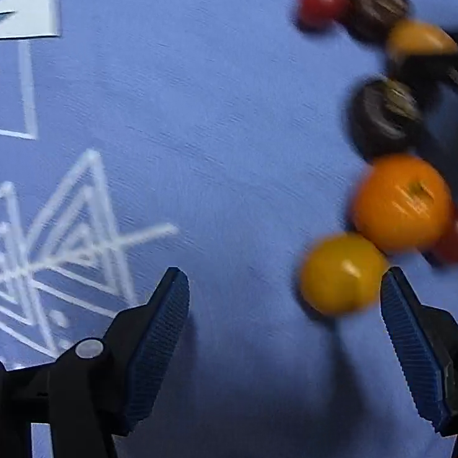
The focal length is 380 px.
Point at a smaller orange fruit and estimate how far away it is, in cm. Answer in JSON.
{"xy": [402, 204], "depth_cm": 15.8}
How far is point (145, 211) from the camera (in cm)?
17.3
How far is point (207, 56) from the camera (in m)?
0.193
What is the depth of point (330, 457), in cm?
16.1
